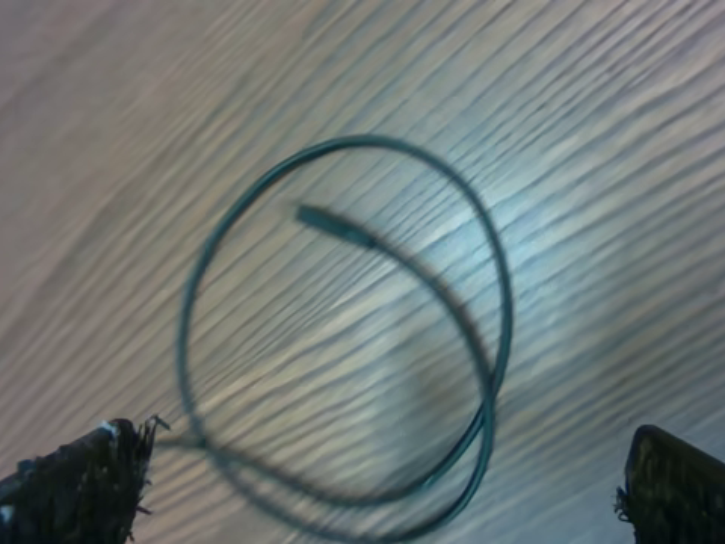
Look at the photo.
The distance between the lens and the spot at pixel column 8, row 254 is 30 cm.
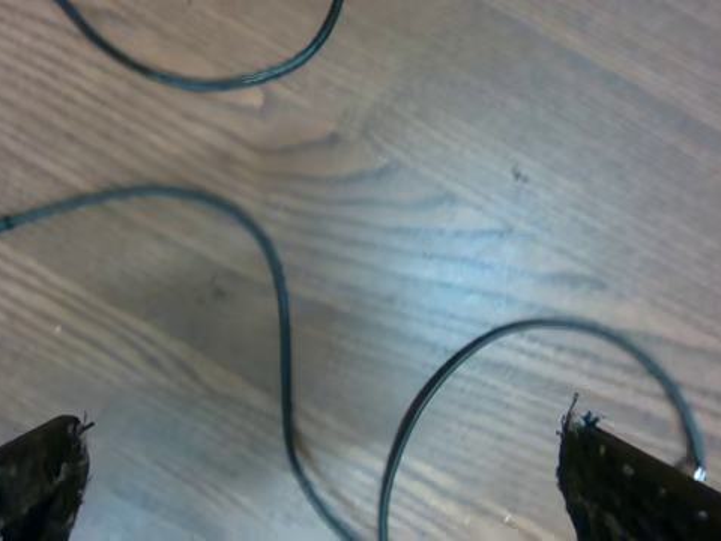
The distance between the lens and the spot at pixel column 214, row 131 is 23 cm.
